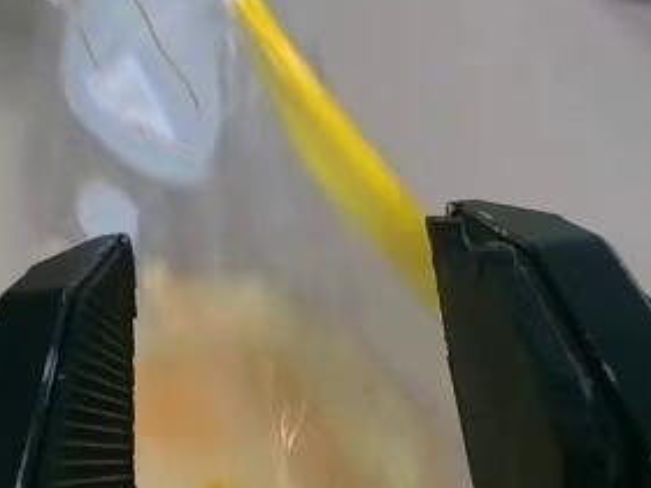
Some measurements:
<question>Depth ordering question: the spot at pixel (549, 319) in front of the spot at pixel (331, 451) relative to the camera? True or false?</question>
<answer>true</answer>
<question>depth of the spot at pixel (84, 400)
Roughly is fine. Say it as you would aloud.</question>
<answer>seventy-four millimetres</answer>
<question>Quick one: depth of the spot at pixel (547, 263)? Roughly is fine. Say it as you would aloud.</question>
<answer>seventy-eight millimetres</answer>
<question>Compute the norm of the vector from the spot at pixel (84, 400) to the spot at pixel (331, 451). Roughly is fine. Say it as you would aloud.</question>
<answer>one hundred ninety-one millimetres</answer>
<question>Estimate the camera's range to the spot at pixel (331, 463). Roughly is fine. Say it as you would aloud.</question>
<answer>two hundred fifty-seven millimetres</answer>
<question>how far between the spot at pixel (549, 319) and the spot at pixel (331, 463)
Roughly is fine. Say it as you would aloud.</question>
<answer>one hundred ninety millimetres</answer>
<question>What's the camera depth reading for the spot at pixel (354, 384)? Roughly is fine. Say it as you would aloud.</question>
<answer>two hundred seventy-five millimetres</answer>
